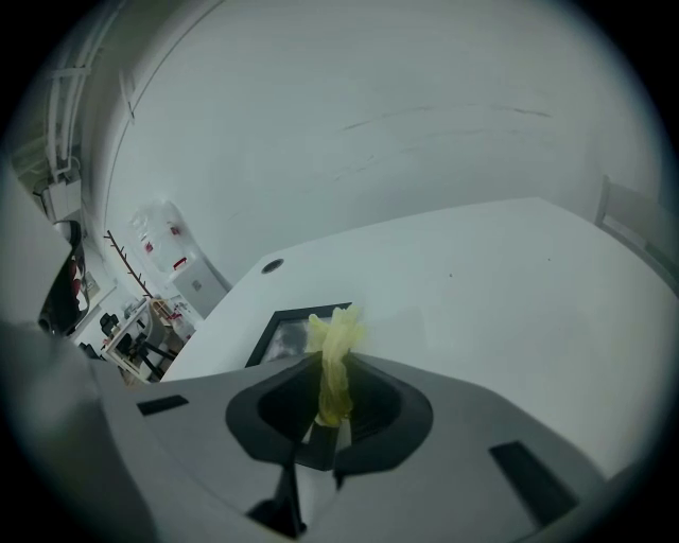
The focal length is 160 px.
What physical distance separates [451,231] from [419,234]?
2.30 inches

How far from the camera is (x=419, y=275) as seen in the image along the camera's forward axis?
196 millimetres

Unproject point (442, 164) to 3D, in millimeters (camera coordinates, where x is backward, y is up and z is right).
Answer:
(-449, 378, 372)

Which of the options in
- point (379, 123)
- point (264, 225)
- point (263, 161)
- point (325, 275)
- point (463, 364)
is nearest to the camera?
point (463, 364)

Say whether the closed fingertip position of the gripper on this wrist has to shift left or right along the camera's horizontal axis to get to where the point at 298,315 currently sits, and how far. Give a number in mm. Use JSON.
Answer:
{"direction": "left", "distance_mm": 42}

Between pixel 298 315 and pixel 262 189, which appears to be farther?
pixel 262 189

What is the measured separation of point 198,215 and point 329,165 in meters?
0.81

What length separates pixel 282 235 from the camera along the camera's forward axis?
732mm

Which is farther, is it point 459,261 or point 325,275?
point 325,275

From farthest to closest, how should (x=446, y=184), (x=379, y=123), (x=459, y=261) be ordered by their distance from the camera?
(x=446, y=184) → (x=379, y=123) → (x=459, y=261)

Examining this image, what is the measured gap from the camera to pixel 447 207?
20.88 inches

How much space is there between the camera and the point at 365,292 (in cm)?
20.9

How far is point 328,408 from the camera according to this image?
96 millimetres

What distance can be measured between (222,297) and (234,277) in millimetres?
217

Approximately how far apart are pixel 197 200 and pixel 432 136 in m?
1.14

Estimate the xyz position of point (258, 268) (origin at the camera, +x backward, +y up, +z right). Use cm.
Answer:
(-43.8, 0.6, -23.3)

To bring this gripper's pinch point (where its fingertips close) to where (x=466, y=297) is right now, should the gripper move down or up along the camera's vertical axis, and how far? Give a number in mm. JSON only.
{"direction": "up", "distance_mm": 24}

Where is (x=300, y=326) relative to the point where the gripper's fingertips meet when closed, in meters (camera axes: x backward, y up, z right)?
(-0.074, -0.013, -0.037)

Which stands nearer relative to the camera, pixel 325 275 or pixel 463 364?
pixel 463 364

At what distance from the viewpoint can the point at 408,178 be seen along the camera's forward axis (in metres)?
0.51

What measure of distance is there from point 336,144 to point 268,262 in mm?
469

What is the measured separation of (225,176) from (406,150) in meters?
0.78

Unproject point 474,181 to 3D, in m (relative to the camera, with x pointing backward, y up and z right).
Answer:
(-0.447, 0.335, 0.513)

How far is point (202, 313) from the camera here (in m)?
0.84

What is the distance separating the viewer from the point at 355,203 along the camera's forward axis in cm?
59.5

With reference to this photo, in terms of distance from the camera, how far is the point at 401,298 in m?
0.18

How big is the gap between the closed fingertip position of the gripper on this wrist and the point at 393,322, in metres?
0.08
